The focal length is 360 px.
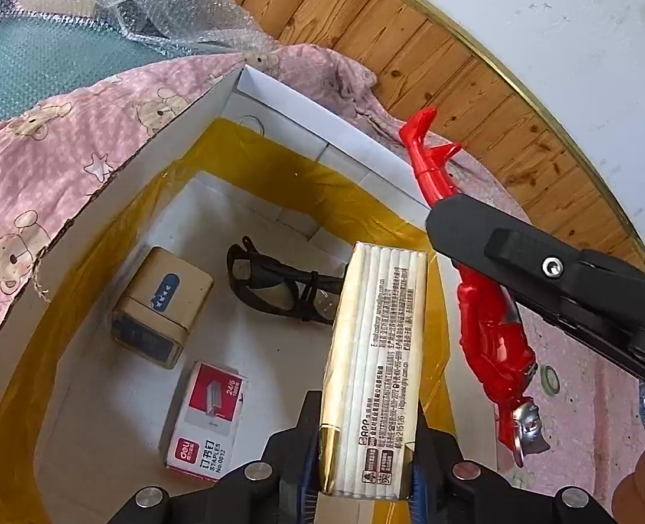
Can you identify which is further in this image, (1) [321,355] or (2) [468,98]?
(2) [468,98]

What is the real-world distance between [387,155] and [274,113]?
93 mm

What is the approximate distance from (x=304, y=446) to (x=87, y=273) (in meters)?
0.135

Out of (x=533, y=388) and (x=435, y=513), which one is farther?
(x=533, y=388)

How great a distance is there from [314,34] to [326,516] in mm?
640

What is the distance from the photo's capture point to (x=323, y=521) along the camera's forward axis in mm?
201

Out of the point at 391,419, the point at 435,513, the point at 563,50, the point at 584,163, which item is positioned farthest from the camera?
the point at 584,163

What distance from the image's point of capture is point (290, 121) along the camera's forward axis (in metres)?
0.267

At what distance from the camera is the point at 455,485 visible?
0.066m

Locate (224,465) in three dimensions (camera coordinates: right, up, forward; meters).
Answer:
(-0.061, -0.117, 0.184)

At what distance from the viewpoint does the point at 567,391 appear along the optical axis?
1.570ft

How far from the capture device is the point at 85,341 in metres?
0.188

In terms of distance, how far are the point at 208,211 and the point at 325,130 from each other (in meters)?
0.119

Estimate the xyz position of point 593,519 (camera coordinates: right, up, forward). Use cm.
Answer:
(5.5, -5.1, 4.4)

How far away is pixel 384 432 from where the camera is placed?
0.081 meters

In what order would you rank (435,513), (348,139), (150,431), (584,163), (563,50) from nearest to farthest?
(435,513) → (150,431) → (348,139) → (563,50) → (584,163)

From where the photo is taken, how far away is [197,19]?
429 millimetres

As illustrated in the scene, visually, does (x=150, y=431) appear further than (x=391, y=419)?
Yes

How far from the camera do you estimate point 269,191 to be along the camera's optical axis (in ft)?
1.043

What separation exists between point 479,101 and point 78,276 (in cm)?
60.2

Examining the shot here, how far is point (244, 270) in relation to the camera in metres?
0.265

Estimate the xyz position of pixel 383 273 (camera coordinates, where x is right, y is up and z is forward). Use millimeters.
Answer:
(18, -3, 106)

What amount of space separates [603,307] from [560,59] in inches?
23.66
